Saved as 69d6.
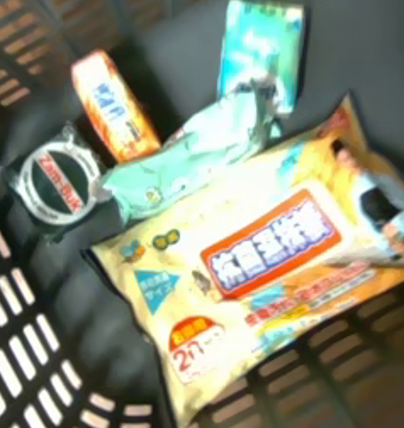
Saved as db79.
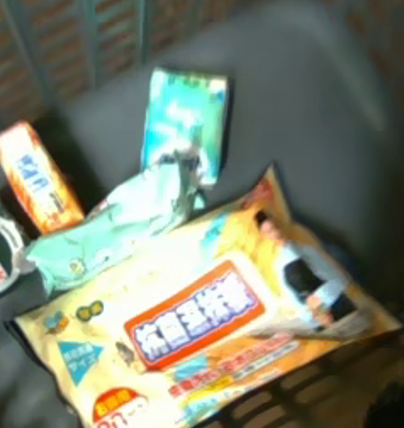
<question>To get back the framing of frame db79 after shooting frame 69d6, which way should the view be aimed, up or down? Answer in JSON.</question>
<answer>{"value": "up"}</answer>
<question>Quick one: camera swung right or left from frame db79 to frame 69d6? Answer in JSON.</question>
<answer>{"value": "left"}</answer>
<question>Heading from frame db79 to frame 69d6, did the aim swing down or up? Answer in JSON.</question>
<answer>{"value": "down"}</answer>
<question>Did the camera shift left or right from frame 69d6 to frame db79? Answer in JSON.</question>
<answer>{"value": "right"}</answer>
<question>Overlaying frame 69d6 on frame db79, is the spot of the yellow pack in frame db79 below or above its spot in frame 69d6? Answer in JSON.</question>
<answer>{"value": "below"}</answer>
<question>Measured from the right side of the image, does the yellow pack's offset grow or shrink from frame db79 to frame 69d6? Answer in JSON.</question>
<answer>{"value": "shrink"}</answer>
